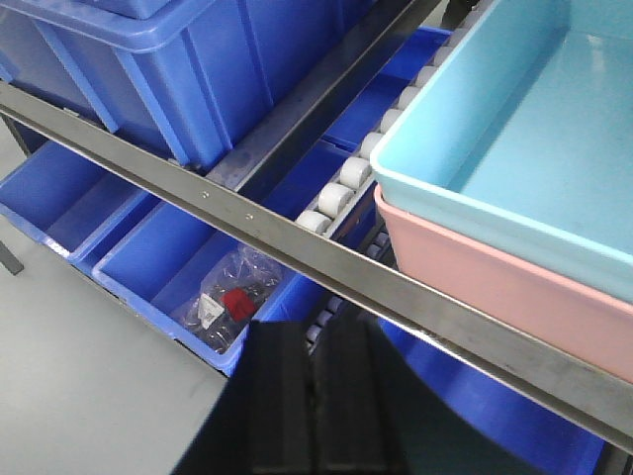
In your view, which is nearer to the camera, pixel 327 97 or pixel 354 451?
pixel 354 451

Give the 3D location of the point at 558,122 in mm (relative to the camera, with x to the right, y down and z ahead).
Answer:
(197, -81, 398)

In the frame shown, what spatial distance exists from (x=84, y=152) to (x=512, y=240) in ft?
1.894

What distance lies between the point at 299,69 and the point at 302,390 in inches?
19.00

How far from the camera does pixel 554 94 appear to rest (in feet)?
1.366

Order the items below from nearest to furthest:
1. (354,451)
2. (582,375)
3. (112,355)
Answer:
1. (354,451)
2. (582,375)
3. (112,355)

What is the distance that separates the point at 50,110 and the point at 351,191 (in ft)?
1.327

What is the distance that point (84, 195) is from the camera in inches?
53.48

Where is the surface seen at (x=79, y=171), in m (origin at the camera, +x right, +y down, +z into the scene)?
(-0.633, -0.135, 1.327)

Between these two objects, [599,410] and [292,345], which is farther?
[599,410]

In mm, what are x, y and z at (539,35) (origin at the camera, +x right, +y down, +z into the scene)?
(196, -163, 429)

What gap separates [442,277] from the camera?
32.3cm

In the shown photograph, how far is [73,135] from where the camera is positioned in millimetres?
628

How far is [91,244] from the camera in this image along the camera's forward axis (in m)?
1.017

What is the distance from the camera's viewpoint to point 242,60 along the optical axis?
0.452 m

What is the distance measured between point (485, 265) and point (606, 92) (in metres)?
0.238

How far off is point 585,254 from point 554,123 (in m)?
0.211

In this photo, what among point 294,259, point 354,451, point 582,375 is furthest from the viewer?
point 294,259

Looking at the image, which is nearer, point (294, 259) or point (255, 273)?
point (294, 259)

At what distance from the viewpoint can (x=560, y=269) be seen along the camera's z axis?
24.3 cm

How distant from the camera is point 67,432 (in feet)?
4.120

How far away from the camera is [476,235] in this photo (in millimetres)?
265

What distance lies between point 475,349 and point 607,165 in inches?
6.65
